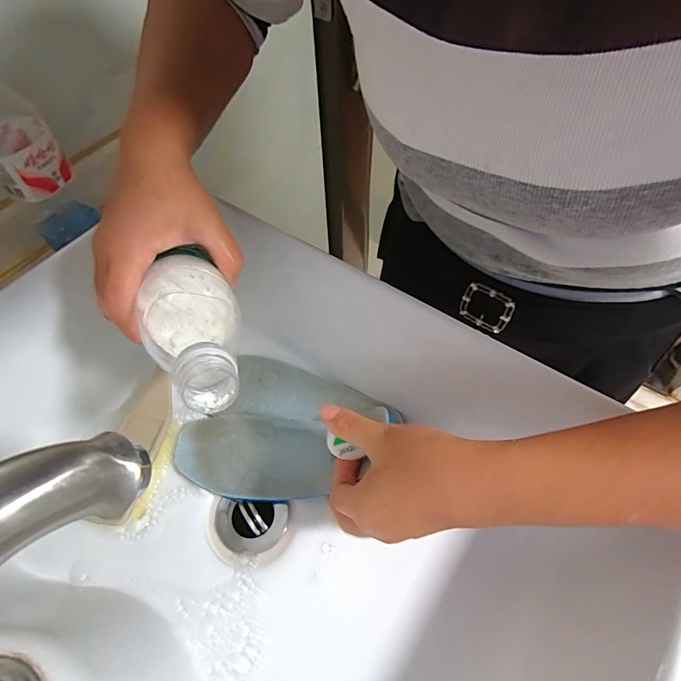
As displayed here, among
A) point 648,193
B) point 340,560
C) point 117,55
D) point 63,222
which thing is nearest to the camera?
point 648,193

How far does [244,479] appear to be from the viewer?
12.70 inches

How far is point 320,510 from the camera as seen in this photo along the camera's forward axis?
318 millimetres

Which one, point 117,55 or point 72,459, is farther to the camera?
point 117,55

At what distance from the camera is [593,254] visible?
0.856 feet

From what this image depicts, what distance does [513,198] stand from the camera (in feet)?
0.671

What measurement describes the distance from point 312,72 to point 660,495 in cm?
96.1

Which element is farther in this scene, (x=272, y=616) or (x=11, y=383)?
(x=11, y=383)

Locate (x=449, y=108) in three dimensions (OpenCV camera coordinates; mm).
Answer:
(52, -110, 198)

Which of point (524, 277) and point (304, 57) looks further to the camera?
point (304, 57)

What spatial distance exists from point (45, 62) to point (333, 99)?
1.063 feet

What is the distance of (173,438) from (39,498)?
242 mm

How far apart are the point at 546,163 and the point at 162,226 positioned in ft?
0.720

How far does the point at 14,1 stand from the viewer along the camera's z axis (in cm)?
42.4

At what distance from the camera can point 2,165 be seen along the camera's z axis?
0.377 m

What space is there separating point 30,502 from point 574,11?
0.803 ft

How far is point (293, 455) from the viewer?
0.329m

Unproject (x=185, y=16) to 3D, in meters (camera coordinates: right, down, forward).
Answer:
(-0.118, -0.244, 0.315)

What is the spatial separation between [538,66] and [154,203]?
0.720 feet

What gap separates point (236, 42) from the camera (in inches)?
13.62

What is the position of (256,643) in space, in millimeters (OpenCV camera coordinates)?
(-59, 210, 268)

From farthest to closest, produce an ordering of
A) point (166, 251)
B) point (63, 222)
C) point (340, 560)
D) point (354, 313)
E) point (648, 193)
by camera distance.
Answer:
point (63, 222) → point (354, 313) → point (340, 560) → point (166, 251) → point (648, 193)

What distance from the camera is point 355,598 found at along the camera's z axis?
285 mm
